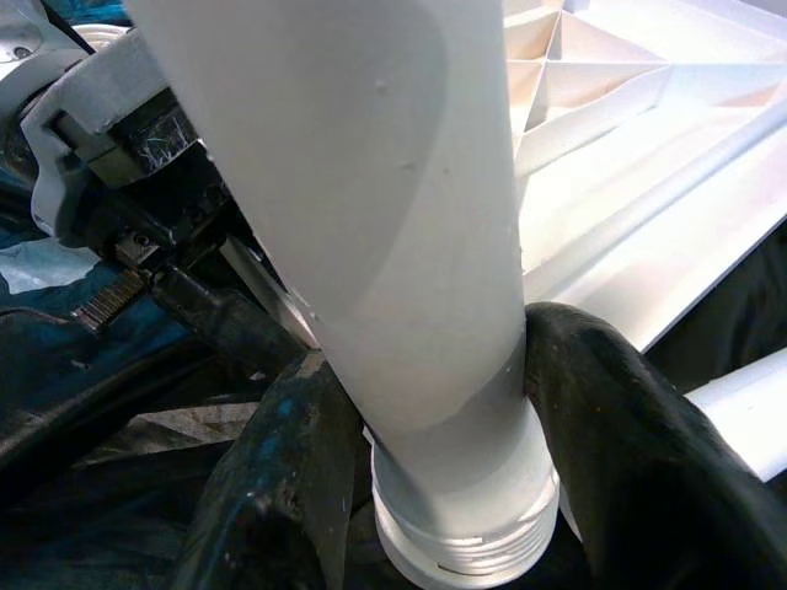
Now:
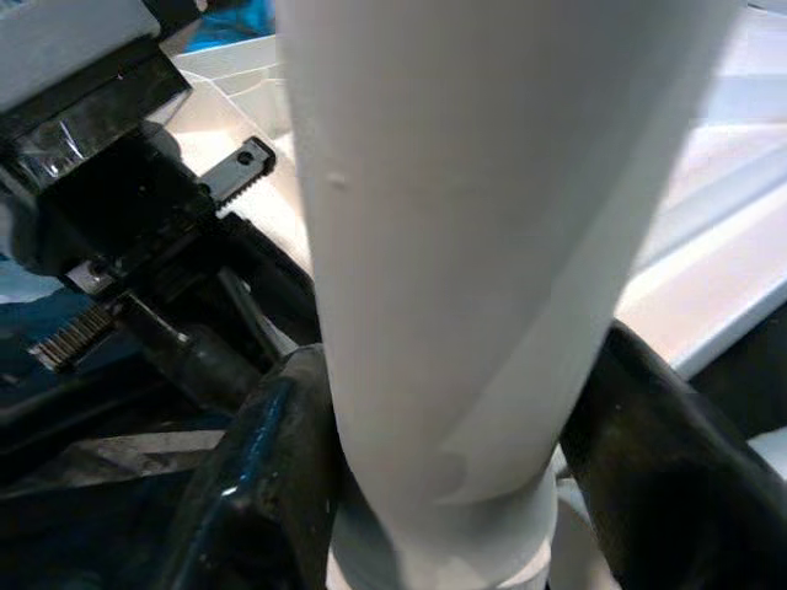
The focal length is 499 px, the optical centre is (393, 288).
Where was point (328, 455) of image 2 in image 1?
on the gripper
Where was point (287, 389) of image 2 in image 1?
on the gripper
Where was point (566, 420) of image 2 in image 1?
on the gripper
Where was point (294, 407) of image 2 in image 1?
on the gripper
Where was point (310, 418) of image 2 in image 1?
on the gripper
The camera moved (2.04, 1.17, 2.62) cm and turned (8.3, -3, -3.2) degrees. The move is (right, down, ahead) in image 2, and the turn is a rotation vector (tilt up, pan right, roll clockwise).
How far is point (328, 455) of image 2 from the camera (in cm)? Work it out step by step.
Match in image 1: it moves with the camera, so can't triangulate
Estimated depth ≈ 6.8 cm
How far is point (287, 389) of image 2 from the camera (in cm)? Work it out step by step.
Match in image 1: it moves with the camera, so can't triangulate
Estimated depth ≈ 6.7 cm
